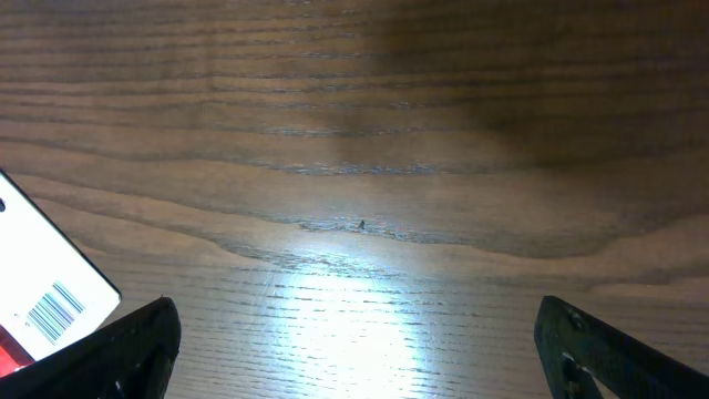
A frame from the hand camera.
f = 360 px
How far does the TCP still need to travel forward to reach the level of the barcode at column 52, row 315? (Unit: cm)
It's 8.2 cm.
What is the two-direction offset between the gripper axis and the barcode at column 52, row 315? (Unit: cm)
You'd move 16.9 cm to the left and 7.2 cm down.
